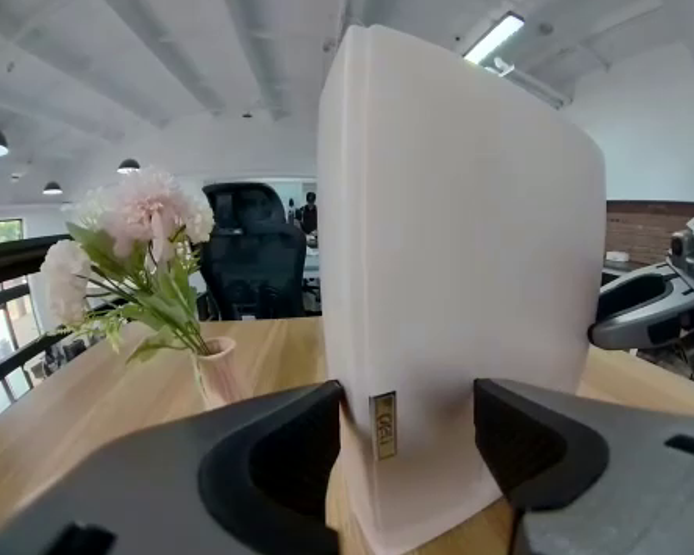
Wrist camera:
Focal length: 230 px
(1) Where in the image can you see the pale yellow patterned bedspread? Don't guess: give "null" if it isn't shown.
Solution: null
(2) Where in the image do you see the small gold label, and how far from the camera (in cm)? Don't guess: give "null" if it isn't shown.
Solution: column 383, row 422, 8.5 cm
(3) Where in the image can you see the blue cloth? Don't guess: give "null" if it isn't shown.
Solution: null
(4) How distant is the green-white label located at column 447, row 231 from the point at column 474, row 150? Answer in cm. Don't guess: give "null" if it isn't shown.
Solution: null
